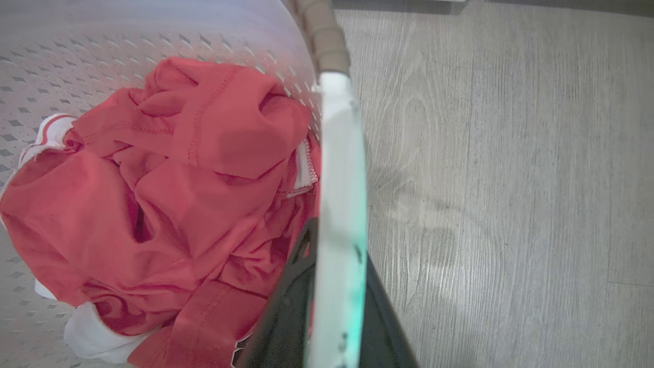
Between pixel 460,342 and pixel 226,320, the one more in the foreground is pixel 226,320.
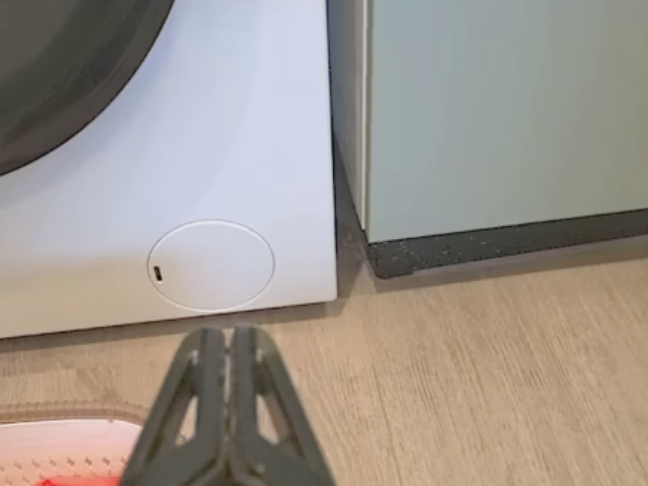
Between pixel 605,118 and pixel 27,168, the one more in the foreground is pixel 27,168.
